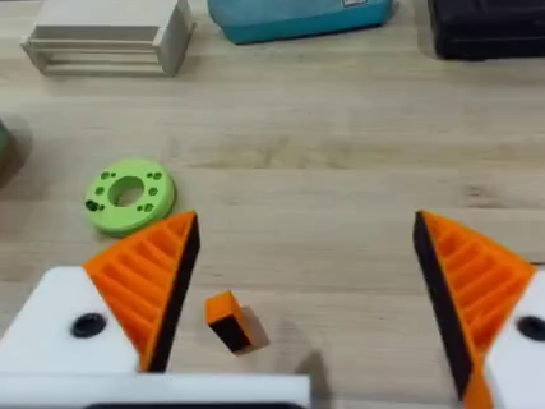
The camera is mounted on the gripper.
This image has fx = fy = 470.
**In this photo, does the point at 303,239 lie less than 1000 mm from the point the shot was taken from?
(1) Yes
(2) No**
(1) Yes

**In this photo, does the point at 292,201 lie less than 1100 mm from the point the shot was taken from?
(1) Yes
(2) No**
(1) Yes

**In this photo, does the point at 534,95 lie less than 900 mm from the point the shot was taken from?
(1) Yes
(2) No**
(1) Yes

**In this photo, does the point at 120,219 lie less than 370 mm from the point the shot was taken from?
(1) No
(2) Yes**
(1) No

**In this photo, does the point at 41,156 lie less than 440 mm from the point the shot was taken from?
(1) No
(2) Yes**
(1) No

**In this photo, does the point at 469,185 lie less than 960 mm from the point the shot was taken from?
(1) Yes
(2) No**
(1) Yes

**Please give distance of the point at 292,201 from the point at 303,239.
(1) 96 mm
(2) 45 mm**
(2) 45 mm

**What's the depth of the point at 185,44 in this frame?
(1) 329 mm
(2) 627 mm
(3) 1196 mm**
(2) 627 mm

